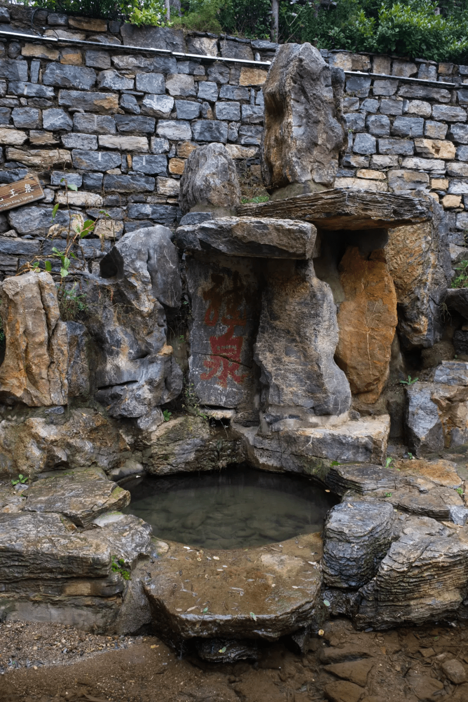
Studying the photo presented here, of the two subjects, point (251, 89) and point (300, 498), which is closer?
point (300, 498)

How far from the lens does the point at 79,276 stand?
504 centimetres

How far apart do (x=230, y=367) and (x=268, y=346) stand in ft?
1.53

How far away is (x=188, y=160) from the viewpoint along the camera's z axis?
18.0ft

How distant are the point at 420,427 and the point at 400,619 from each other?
209cm

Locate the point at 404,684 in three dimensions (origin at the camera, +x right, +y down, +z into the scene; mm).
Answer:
(848, 1656, 2758)

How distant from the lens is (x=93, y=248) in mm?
6891

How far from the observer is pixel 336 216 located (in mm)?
4238

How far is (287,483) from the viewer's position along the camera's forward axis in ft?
14.8

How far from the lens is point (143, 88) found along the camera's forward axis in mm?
6922

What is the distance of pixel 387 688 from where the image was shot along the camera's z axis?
273 centimetres

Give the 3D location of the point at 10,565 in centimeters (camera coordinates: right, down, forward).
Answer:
(-124, 119, 308)

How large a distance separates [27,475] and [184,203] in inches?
113

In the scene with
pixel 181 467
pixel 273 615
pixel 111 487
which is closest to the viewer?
pixel 273 615

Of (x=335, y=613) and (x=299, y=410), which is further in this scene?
(x=299, y=410)

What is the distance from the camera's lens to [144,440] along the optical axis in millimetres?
4629

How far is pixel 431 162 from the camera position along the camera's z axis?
8.01 metres

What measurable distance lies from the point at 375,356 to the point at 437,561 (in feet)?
7.16

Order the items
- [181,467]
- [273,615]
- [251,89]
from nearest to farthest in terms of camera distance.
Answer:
1. [273,615]
2. [181,467]
3. [251,89]

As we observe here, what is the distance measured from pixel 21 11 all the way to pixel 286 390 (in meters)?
5.53

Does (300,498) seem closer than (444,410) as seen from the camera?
Yes

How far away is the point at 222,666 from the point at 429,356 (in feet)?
12.2

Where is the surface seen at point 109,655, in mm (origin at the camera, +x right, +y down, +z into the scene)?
(-637, 1558, 2842)
